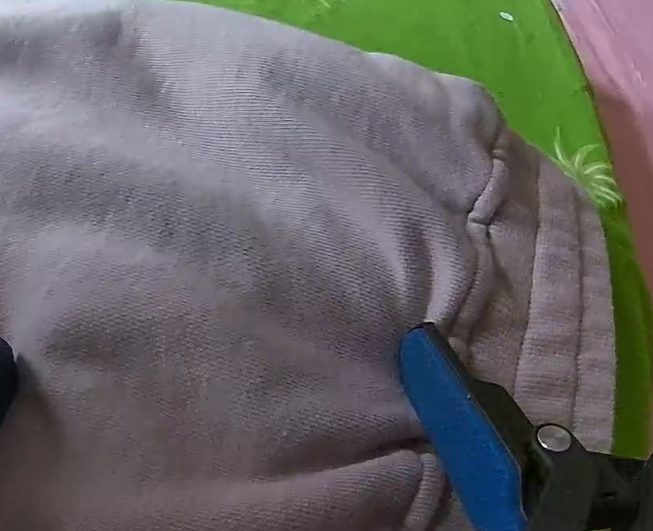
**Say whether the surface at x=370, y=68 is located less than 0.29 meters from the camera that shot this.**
Yes.

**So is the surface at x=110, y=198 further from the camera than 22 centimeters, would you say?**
No.

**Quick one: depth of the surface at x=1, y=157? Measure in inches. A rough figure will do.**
Approximately 5 inches.

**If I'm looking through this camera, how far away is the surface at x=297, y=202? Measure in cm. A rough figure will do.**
It's 13 centimeters away.

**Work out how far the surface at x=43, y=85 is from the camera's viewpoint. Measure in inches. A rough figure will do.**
Somewhere near 6 inches.

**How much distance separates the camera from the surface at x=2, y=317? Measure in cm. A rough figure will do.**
The depth is 10 centimeters.

